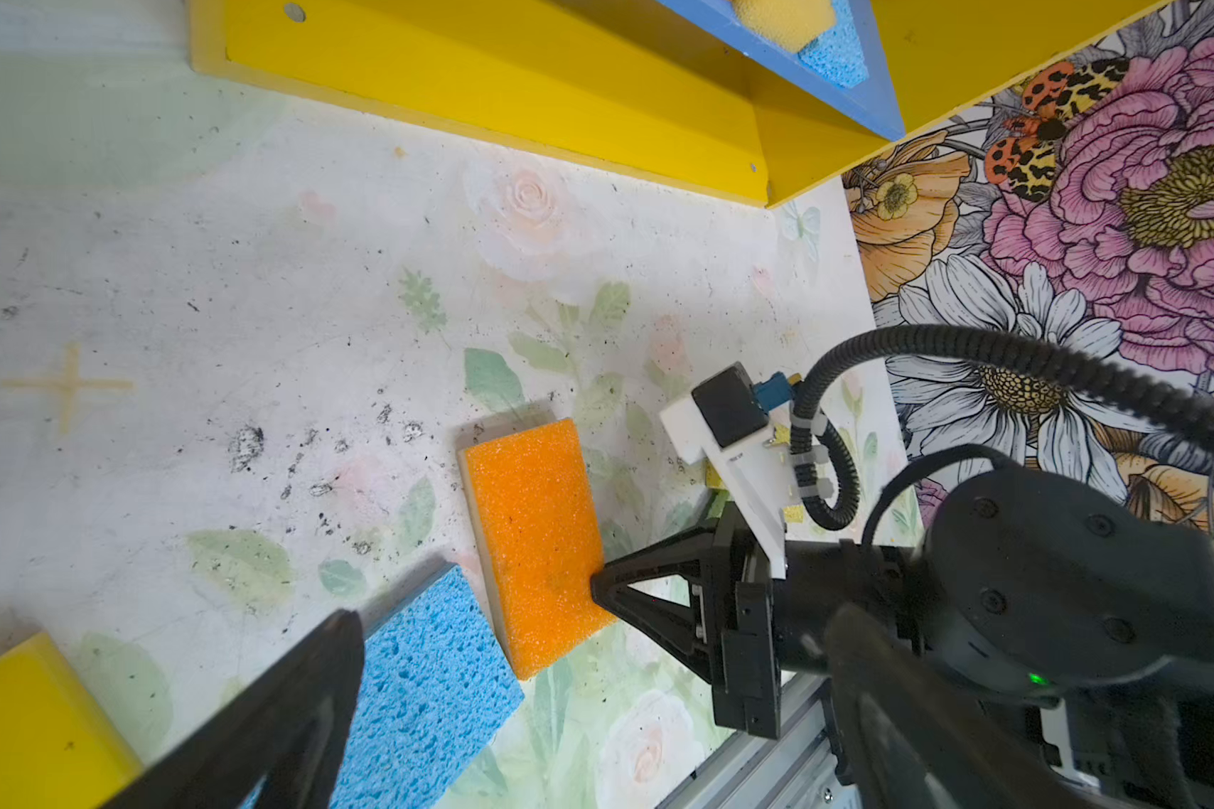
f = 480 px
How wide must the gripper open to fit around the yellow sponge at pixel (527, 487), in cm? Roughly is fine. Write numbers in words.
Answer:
seven centimetres
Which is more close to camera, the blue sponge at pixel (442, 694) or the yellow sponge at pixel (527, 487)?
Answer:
the blue sponge
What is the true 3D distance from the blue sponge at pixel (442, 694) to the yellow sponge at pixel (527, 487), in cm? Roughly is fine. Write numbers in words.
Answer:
ten centimetres
